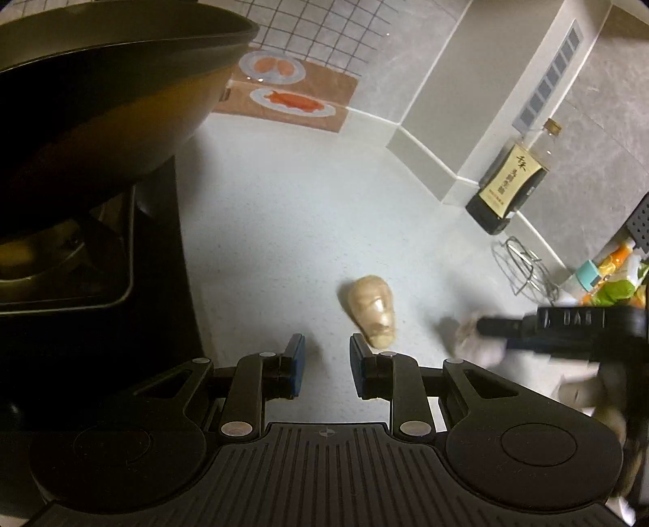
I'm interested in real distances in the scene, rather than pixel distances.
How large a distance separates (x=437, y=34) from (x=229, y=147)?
0.47 meters

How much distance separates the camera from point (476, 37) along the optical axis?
406 millimetres

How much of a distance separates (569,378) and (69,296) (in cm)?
58.6

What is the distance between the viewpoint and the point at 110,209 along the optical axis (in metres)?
0.20

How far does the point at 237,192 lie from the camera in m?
0.30

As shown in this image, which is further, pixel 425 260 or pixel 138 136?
pixel 425 260

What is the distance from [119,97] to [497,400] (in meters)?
0.14

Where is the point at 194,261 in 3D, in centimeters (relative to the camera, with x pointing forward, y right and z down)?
(22.3, -10.3, -0.6)

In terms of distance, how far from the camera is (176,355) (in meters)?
0.16

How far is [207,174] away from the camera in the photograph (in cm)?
30.3

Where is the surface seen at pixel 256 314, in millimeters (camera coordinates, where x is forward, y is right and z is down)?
(215, -50, 33)

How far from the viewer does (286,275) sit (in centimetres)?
25.4

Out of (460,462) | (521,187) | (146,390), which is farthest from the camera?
(521,187)

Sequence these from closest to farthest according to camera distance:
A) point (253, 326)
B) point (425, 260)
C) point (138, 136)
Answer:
point (138, 136)
point (253, 326)
point (425, 260)

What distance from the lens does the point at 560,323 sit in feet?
0.62

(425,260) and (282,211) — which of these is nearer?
(282,211)

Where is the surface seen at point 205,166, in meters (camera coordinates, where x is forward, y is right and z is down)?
(0.311, -0.136, -0.115)

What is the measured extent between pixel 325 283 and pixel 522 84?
48.8cm

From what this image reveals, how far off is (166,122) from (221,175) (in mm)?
224

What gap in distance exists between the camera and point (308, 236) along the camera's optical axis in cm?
30.0

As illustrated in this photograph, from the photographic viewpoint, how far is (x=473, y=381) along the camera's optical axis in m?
0.08

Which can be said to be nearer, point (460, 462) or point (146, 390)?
point (460, 462)

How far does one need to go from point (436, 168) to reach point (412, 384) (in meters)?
0.54
